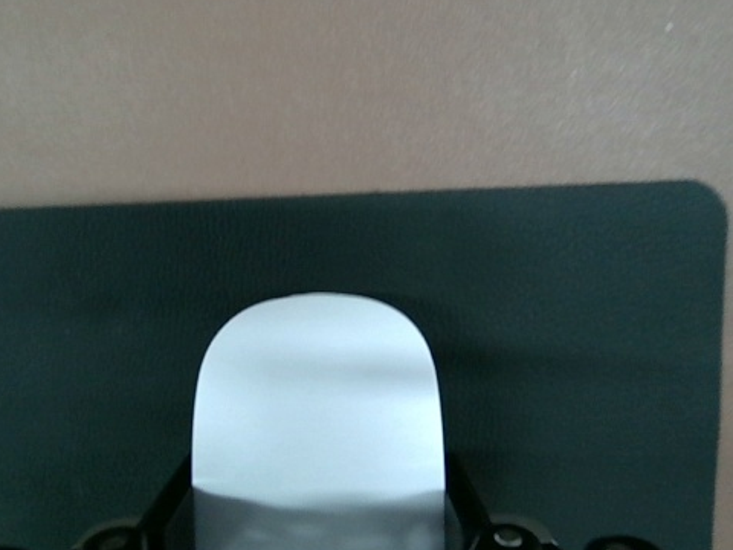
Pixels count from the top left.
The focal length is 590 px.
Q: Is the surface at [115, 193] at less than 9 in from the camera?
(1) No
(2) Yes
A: (2) Yes
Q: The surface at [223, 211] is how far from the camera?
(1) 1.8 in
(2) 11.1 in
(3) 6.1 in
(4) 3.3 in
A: (3) 6.1 in
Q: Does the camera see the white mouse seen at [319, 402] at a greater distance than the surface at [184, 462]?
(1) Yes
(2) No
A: (2) No
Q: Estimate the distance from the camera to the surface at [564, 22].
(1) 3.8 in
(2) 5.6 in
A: (2) 5.6 in
